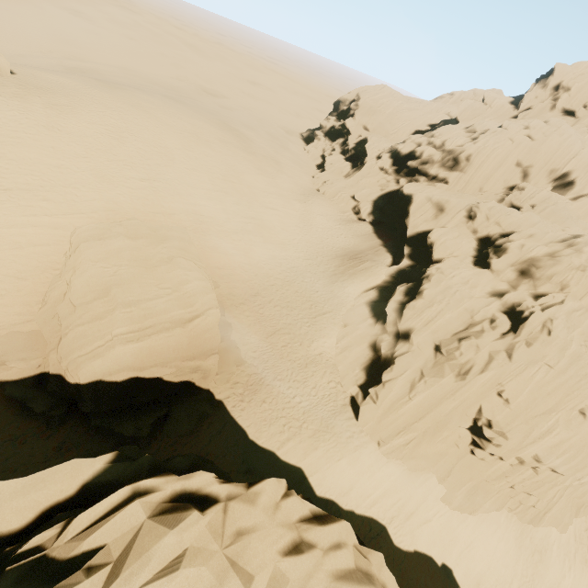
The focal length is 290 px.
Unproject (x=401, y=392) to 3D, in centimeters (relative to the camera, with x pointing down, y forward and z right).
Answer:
(627, 1866, 679)

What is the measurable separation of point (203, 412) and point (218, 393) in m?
1.49

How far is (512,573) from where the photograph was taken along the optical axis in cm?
1798

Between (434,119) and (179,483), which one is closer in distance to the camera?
(179,483)

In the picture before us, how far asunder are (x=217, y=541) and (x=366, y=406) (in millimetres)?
15079

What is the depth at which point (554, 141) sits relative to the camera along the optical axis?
32.9m

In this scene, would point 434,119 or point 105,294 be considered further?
point 434,119

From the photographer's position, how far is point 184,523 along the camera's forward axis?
505 centimetres

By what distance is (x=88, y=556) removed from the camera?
15.6ft

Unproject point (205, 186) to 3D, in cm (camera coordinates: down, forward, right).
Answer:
(-1042, 2862, -863)

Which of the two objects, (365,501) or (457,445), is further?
(457,445)

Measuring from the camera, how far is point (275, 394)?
19156 millimetres

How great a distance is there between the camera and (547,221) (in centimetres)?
2995

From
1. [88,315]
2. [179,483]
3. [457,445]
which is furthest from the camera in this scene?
[457,445]

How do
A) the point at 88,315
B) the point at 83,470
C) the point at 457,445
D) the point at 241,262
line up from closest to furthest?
the point at 83,470
the point at 88,315
the point at 457,445
the point at 241,262

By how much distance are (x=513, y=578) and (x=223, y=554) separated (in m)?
23.2

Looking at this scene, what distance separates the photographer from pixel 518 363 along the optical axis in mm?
17453

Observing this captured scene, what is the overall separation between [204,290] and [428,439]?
16.6m

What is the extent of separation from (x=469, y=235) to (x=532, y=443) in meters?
19.7

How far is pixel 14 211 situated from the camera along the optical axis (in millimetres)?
17859

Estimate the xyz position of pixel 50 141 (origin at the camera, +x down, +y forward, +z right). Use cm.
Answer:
(-1157, 2223, -1845)

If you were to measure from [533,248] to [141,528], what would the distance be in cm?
3033

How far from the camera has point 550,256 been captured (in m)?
23.0
